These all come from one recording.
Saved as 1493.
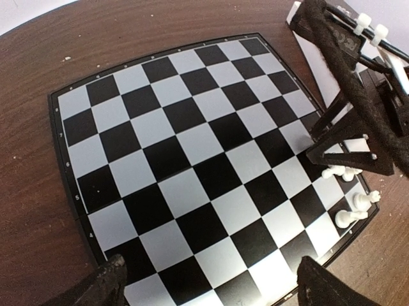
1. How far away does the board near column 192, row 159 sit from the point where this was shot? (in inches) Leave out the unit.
7.1
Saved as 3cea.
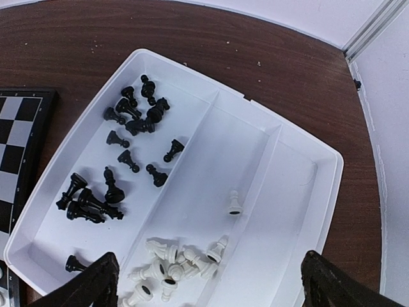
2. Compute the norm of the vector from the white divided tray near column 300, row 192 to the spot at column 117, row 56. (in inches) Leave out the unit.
11.7
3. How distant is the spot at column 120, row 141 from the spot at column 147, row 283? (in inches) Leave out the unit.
5.6
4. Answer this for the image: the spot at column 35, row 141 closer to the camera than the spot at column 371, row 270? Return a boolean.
true
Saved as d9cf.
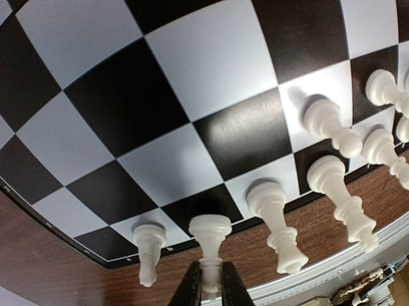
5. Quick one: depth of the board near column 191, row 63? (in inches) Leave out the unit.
2.3
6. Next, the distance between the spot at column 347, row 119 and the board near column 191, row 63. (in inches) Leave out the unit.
2.7
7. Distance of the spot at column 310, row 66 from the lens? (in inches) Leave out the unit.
2.5
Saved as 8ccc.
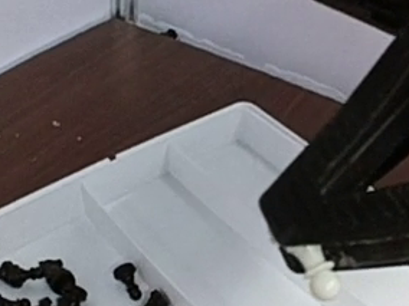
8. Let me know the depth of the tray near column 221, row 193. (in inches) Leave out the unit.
15.4
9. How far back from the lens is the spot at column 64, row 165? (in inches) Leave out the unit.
16.3
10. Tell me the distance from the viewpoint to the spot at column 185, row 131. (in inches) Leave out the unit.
15.9
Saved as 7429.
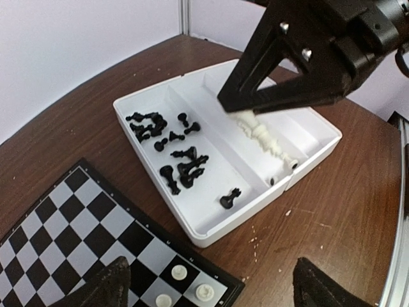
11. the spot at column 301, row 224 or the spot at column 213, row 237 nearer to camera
spot at column 213, row 237
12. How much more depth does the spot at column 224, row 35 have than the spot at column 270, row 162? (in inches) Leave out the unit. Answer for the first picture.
3.1
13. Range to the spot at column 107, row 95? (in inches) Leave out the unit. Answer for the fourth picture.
19.7
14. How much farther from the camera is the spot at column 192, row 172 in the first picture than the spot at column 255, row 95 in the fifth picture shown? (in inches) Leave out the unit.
2.3
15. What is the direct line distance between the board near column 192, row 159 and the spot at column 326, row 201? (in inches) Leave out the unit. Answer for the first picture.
5.3
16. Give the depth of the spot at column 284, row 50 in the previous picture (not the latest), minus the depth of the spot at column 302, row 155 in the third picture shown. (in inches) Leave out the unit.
20.2
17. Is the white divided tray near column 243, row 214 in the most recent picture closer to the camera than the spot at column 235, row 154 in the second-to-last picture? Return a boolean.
true
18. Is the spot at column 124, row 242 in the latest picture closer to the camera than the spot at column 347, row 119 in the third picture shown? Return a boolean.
false
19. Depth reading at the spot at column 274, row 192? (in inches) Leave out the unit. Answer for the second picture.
9.2
